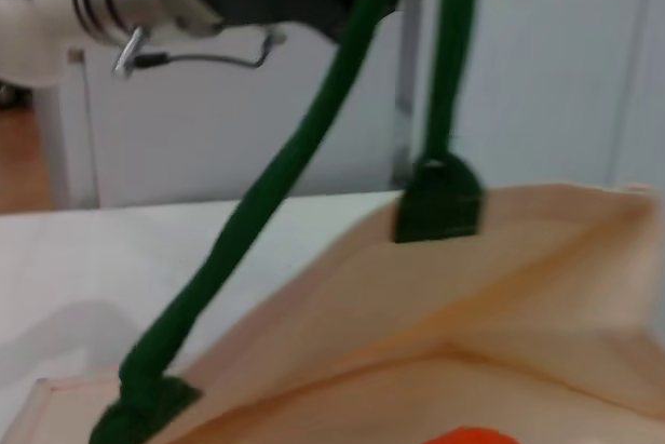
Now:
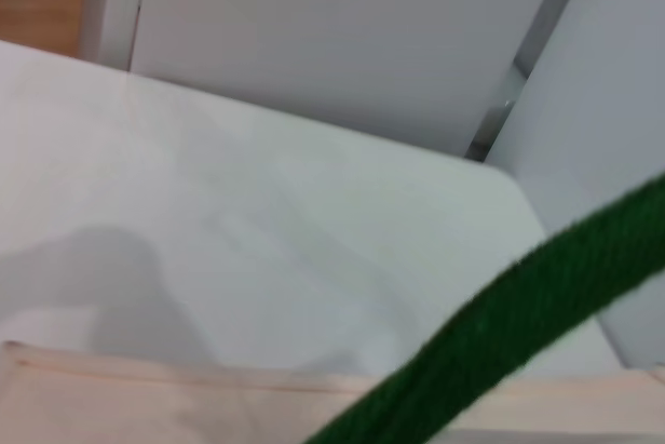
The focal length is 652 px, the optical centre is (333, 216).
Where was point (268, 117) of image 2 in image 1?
[216, 206]
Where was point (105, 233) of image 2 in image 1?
[115, 317]
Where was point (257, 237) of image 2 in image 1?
[229, 288]
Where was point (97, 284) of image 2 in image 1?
[119, 350]
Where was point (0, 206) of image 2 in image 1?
[33, 322]
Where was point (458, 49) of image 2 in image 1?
[350, 110]
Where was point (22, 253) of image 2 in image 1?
[59, 345]
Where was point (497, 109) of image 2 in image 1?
[402, 146]
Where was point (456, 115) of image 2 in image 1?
[368, 160]
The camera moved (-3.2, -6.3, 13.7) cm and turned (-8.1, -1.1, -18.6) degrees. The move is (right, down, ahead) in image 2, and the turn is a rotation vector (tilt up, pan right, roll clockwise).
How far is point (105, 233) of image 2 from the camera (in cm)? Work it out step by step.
Match in image 1: (115, 317)
Lens distortion: small
Corrected for the turn = (115, 317) rotated by (8.1, 1.1, 18.6) degrees = (124, 154)
Shift in y = 154 - 233 = -79 px
Pixels from centre = 154 - 216 = -62 px
Depth = (focal length * move down - pixels from centre * move ahead) / shift = (652 * (-6.3) - (-62) * 13.7) / (-79) = (-4107.6 - (-849.4)) / (-79) = -3258.2 / (-79) = 41.2 cm
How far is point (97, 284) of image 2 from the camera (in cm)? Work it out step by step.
Match in image 1: (119, 350)
Lens distortion: small
Corrected for the turn = (119, 350) rotated by (8.1, 1.1, 18.6) degrees = (119, 186)
Shift in y = 186 - 284 = -98 px
Pixels from centre = 186 - 216 = -30 px
Depth = (focal length * move down - pixels from centre * move ahead) / shift = (652 * (-6.3) - (-30) * 13.7) / (-98) = (-4107.6 - (-411)) / (-98) = -3696.6 / (-98) = 37.7 cm
